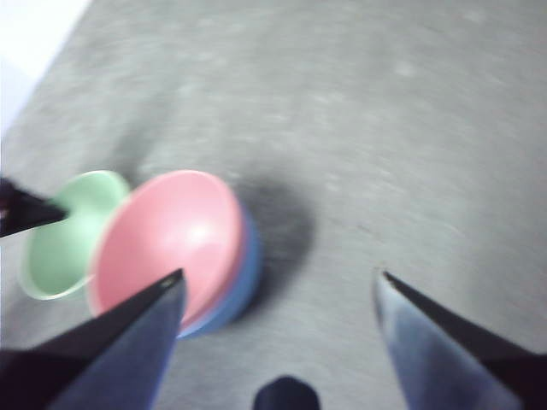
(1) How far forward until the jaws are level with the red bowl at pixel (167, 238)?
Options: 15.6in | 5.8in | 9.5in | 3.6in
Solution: 9.5in
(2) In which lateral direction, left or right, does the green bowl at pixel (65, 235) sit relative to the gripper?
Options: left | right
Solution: left
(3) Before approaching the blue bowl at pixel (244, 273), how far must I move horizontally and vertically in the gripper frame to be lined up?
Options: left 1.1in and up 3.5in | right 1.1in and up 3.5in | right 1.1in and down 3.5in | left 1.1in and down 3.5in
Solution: left 1.1in and down 3.5in
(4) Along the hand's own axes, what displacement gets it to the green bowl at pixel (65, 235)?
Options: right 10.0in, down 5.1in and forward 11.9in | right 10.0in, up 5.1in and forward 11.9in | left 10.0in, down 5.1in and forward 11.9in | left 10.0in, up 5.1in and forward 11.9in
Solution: left 10.0in, down 5.1in and forward 11.9in
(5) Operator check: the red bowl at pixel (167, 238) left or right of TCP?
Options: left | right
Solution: left
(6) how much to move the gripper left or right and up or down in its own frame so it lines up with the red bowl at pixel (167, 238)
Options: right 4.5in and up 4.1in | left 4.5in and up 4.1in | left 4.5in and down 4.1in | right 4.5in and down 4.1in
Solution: left 4.5in and down 4.1in
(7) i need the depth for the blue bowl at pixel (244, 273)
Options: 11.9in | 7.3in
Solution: 11.9in
